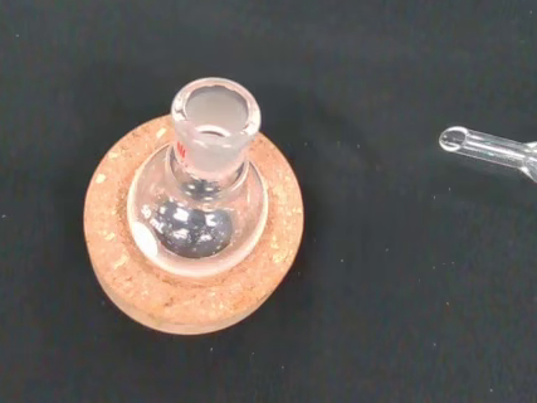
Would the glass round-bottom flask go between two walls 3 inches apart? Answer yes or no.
Yes
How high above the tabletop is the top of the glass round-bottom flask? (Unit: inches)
3.3 inches
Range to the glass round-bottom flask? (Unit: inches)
10.4 inches
